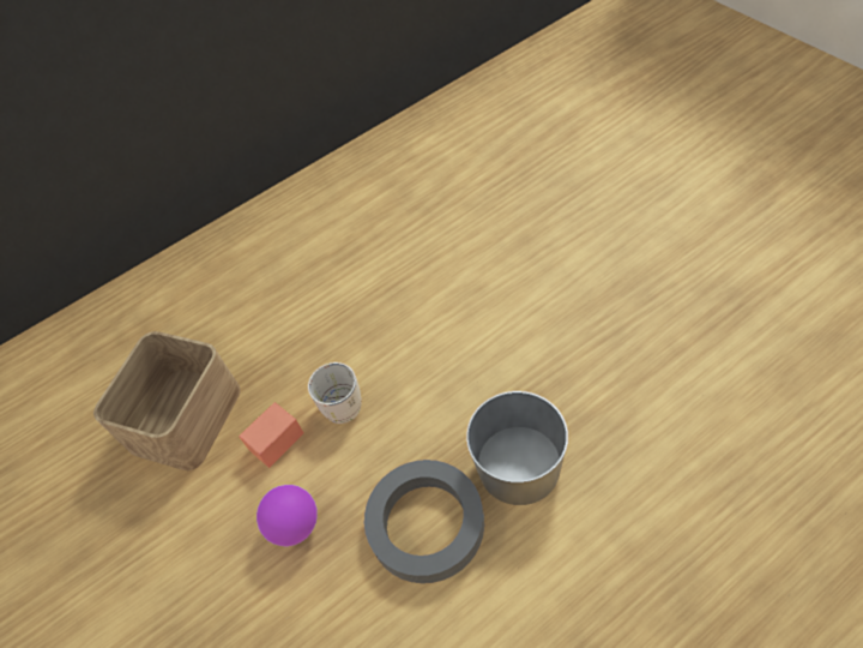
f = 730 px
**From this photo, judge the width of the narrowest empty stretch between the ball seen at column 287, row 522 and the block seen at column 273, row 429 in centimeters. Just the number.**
4.3

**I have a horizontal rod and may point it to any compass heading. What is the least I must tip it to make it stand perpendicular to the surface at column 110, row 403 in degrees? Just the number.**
0

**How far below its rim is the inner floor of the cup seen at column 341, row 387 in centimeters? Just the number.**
4.7

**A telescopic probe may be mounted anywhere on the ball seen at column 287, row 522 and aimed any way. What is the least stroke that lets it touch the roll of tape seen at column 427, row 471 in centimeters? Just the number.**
4.6

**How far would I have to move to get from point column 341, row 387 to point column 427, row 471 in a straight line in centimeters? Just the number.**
14.9

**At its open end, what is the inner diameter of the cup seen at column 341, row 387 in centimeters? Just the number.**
4.7

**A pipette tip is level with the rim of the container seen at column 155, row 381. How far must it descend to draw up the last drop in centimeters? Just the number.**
7.3

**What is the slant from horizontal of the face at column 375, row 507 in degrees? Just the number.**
0

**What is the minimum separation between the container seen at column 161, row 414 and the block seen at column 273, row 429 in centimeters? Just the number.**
4.2

